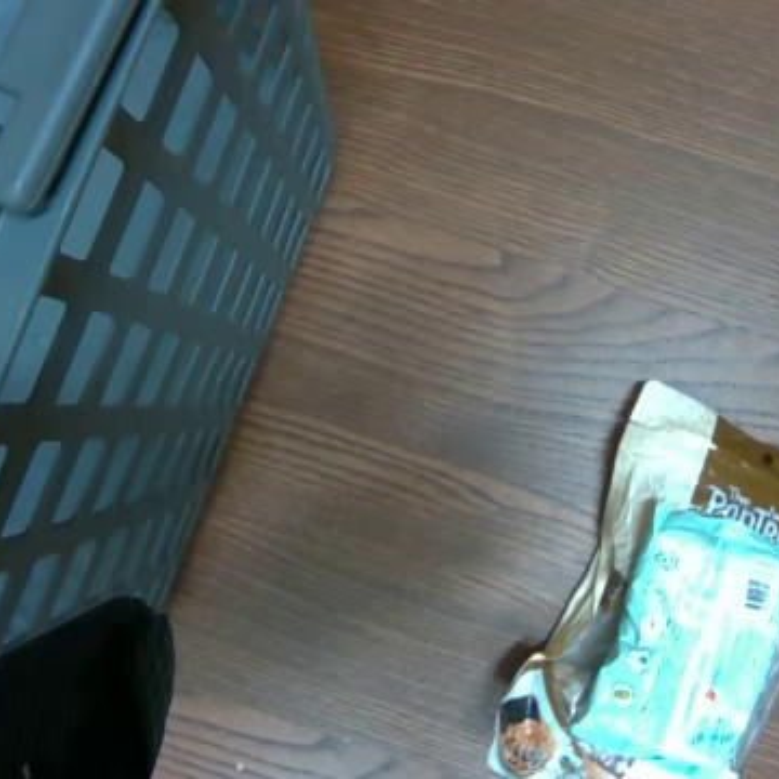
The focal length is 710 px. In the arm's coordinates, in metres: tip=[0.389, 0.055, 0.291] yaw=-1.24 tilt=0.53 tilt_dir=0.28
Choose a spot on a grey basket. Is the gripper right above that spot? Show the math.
Grey basket: pixel (18, 304)
Where the gripper would land: (477, 493)
Gap right in the image ≈ -0.094 m
Gap up in the image ≈ 0.055 m
Image right, in the arm's axes = (cos(yaw), sin(yaw)) = (cos(-1.24), sin(-1.24)) = (0.325, -0.946)
Image up, in the arm's axes = (-sin(yaw), cos(yaw)) = (0.946, 0.325)
Move = gap right × image right + gap up × image up = -0.094 × (0.325, -0.946) + 0.055 × (0.946, 0.325) = (0.021, 0.107) m
Goal = tip + move = (0.389, 0.055) + (0.021, 0.107) = (0.410, 0.162) m
Distance to move = √(0.021² + 0.107²) = 0.109 m
Lined up (within 0.02 m)? 0.109 ≥ 0.02, so no
